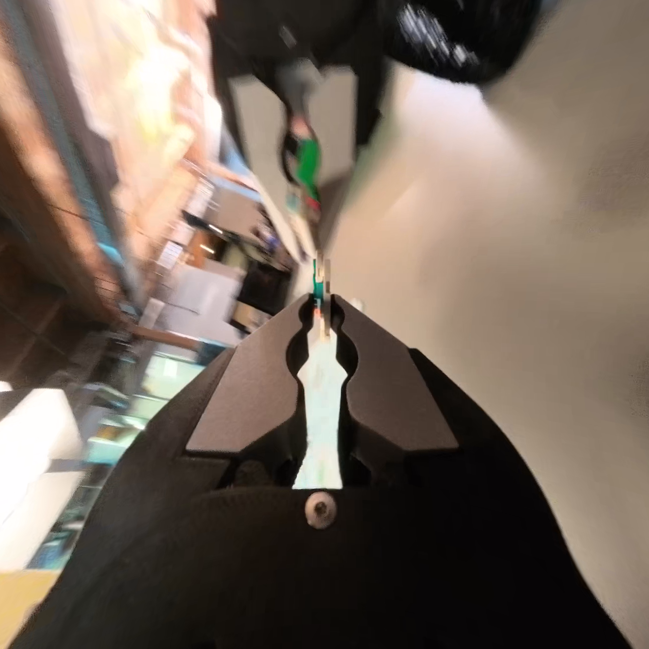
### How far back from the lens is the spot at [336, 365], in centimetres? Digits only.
33.2

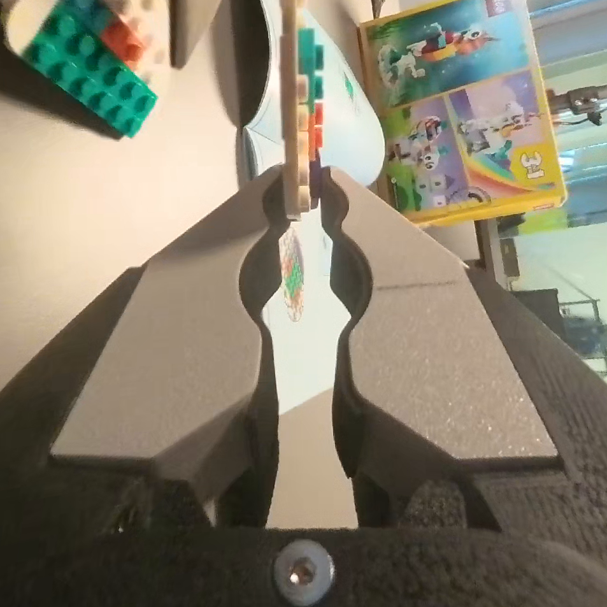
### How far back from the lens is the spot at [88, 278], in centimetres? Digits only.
14.0

